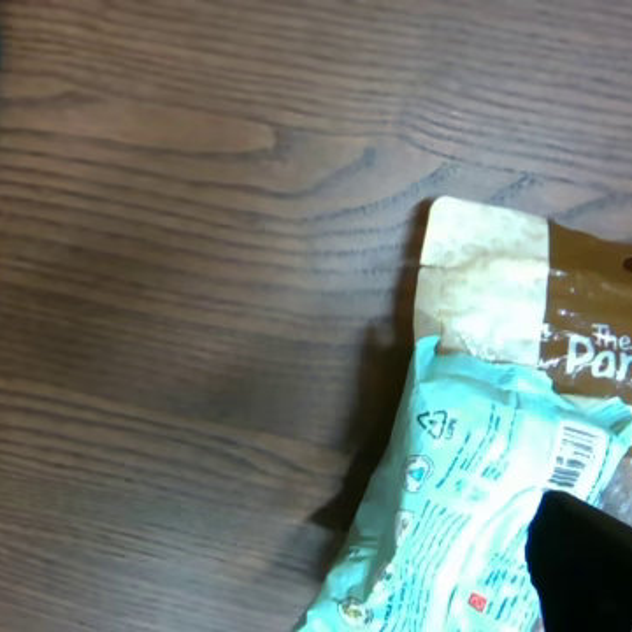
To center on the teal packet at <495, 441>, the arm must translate right.
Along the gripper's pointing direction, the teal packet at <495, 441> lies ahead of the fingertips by 7.4 cm.
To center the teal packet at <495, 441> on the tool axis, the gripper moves 8.2 cm to the right and 4.2 cm down.
